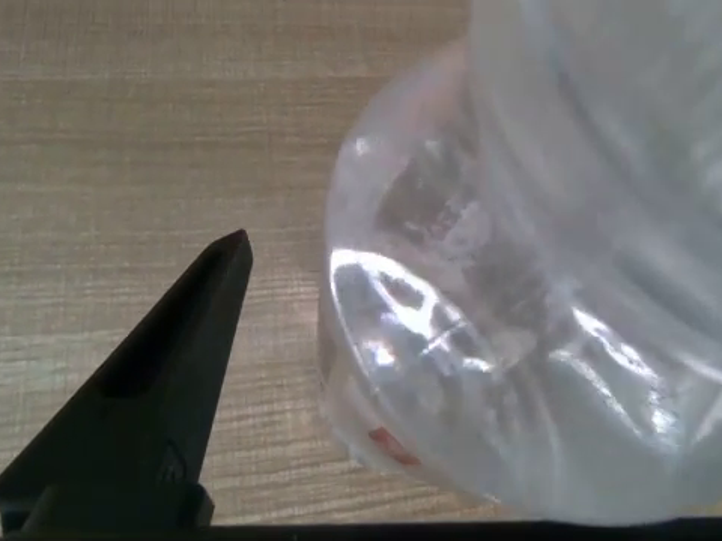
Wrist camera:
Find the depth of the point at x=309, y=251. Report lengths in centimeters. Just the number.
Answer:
21.1
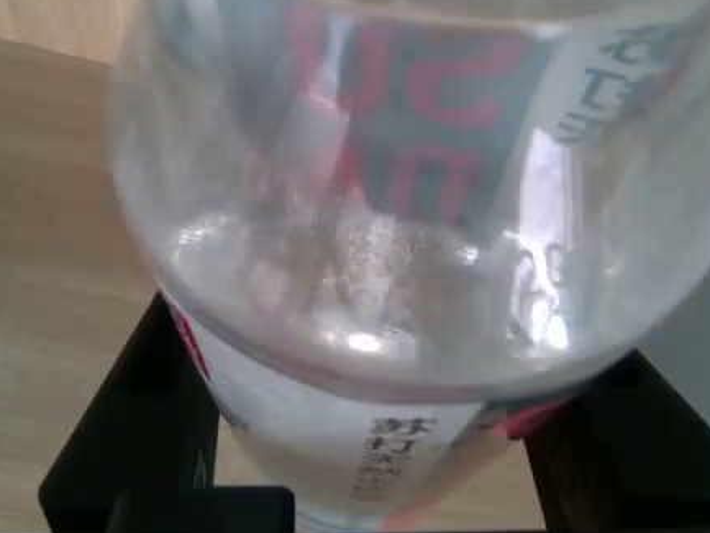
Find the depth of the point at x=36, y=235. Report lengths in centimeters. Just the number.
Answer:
38.0
